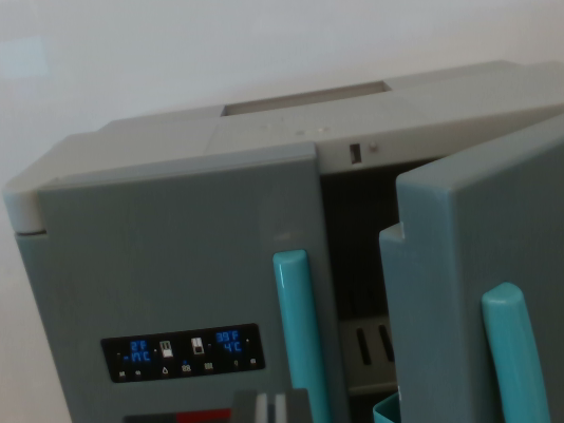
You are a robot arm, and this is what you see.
Prompt: Roughly how far is the teal handle at (x=301, y=344) from the grey toy fridge at (x=246, y=154) in the actual scene? Tell me briefly.
Response: It comes to 9.6 centimetres.

Prompt: Which is closer to where the photo was taken from, the spot at (x=282, y=385) or the spot at (x=247, y=27)? Tell me briefly.
Response: Looks like the spot at (x=282, y=385).

Prompt: For this image, determine the depth of the teal handle at (x=301, y=344). Tell me briefly.
Response: That's 31.2 centimetres.

Prompt: Measure the straight-line distance from the spot at (x=282, y=385) to the dark display panel at (x=184, y=351). Tell me briefly.
Response: My estimate is 5.4 centimetres.

